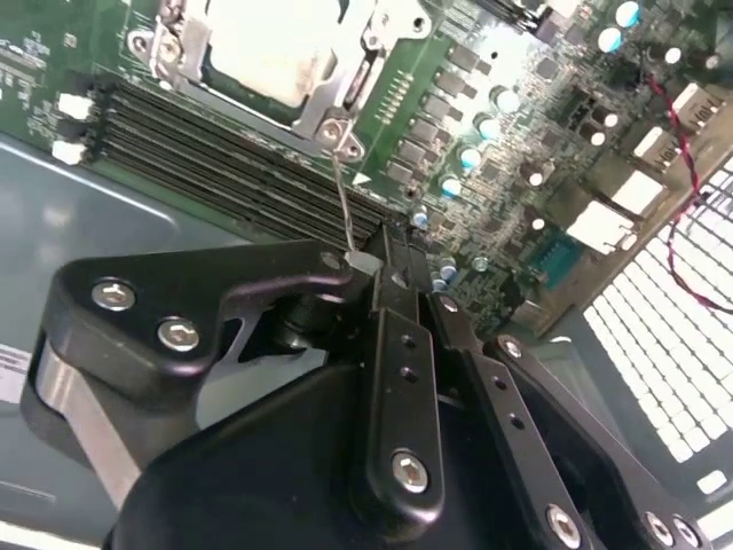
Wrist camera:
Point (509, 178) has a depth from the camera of 204 millimetres.
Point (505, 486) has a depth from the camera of 70 millimetres.
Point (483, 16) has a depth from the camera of 170 millimetres.
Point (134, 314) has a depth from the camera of 68 millimetres.
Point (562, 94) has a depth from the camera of 184 millimetres.
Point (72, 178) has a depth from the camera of 198 millimetres.
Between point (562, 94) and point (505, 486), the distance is 167 millimetres.
